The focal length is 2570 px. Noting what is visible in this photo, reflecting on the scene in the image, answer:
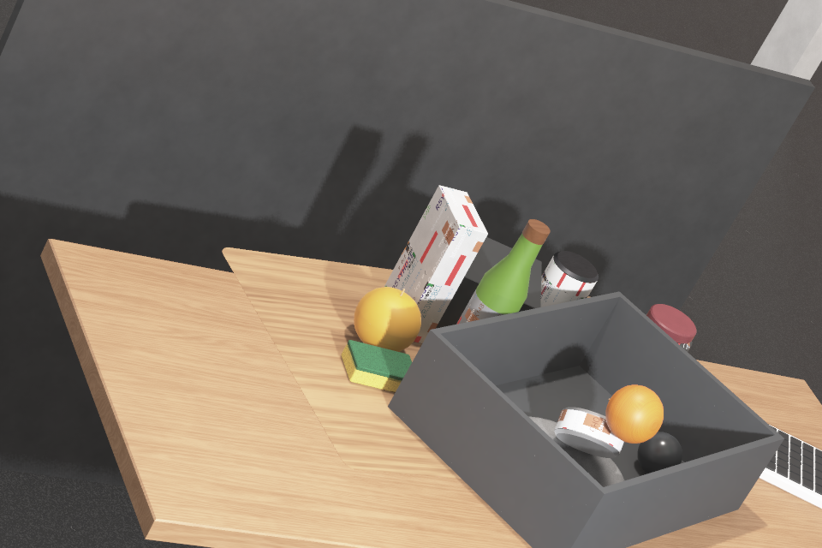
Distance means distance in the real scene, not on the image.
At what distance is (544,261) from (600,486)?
3.041 ft

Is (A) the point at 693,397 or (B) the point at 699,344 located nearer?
(A) the point at 693,397

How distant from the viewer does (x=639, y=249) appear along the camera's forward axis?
386.7 centimetres

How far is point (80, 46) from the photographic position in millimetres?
3315

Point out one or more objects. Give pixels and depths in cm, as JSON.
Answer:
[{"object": "box", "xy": [438, 255], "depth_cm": 320.2}, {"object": "can", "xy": [587, 432], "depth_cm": 312.0}]

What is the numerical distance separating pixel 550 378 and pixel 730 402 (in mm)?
239

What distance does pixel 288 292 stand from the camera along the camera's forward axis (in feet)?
10.581

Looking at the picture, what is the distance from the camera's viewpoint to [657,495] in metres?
3.041

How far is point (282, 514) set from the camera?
2.821 metres

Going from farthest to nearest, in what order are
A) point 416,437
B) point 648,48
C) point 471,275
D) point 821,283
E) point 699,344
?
1. point 821,283
2. point 699,344
3. point 648,48
4. point 471,275
5. point 416,437

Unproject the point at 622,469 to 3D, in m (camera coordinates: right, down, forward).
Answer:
(0.266, 0.246, 3.228)

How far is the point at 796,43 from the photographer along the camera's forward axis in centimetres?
623.1

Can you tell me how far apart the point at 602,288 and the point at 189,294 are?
95.7cm

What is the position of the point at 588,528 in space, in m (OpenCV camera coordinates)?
(0.204, 0.293, 2.955)

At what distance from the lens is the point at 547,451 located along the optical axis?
2962 millimetres

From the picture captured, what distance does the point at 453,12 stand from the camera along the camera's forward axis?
3.480 metres

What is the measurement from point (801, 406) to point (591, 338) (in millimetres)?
402

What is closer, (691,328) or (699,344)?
(691,328)
